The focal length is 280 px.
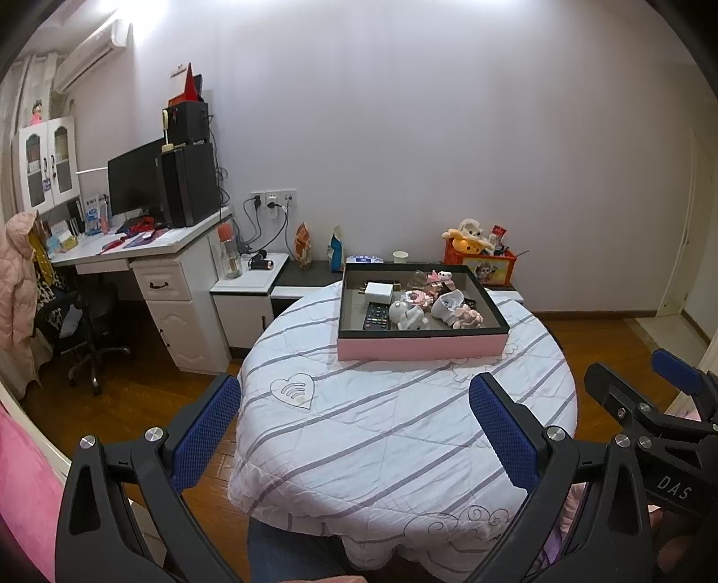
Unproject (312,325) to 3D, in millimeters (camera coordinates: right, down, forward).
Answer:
(-72, 56, 501)

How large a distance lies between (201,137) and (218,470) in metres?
1.453

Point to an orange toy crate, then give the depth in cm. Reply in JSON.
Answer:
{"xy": [483, 264], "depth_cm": 119.5}

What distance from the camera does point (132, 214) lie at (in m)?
1.267

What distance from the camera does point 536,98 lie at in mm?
930

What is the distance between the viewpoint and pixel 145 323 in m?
1.638

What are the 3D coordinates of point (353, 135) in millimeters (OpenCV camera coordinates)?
(8, -749, 1148)

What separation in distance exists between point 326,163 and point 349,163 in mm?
115

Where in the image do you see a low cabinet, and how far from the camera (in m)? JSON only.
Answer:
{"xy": [251, 287], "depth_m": 1.172}

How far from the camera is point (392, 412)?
34.1 cm

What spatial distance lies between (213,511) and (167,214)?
49.36 inches

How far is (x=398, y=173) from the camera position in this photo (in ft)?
4.051

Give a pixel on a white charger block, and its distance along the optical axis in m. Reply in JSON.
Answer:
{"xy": [379, 293], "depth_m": 0.519}

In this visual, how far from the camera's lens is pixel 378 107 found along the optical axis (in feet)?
3.514

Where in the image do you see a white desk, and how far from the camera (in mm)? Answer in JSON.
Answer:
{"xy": [148, 251], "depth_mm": 891}

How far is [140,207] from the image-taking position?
3.883 feet

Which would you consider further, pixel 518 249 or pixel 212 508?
pixel 518 249

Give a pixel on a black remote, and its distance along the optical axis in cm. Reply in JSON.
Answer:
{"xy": [376, 316], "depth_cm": 50.1}

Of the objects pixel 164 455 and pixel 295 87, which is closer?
pixel 164 455

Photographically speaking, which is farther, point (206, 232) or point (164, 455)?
point (206, 232)

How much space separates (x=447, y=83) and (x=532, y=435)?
1445mm

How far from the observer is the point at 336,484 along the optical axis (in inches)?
10.01

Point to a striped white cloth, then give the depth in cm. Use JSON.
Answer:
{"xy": [395, 439], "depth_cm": 30.4}
